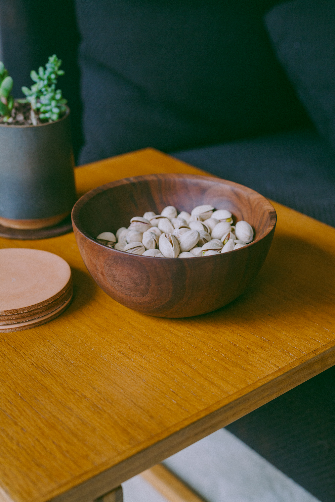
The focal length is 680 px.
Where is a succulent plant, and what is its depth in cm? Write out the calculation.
Location: (46, 92)
Endpoints: (43, 120), (50, 55)
Size in the image = sqrt((50 - 43)^2 + (120 - 55)^2) = 65 px
True size ≈ 6.0 cm
Depth = focal length * true size / size in the image = 680 * 6.0 / 65 = 62.8 cm
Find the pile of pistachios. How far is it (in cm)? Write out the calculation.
Location: (180, 234)
Endpoints: (96, 239), (252, 230)
Size in the image = sqrt((252 - 96)^2 + (239 - 230)^2) = 156 px
True size ≈ 12.9 cm
Depth = focal length * true size / size in the image = 680 * 12.9 / 156 = 56.2 cm
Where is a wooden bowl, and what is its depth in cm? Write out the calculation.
Location: (171, 273)
Endpoints: (76, 239), (269, 248)
Size in the image = sqrt((269 - 76)^2 + (248 - 239)^2) = 193 px
True size ≈ 14.5 cm
Depth = focal length * true size / size in the image = 680 * 14.5 / 193 = 51.1 cm
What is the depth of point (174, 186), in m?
0.61
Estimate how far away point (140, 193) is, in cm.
60.7
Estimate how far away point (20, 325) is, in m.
0.52
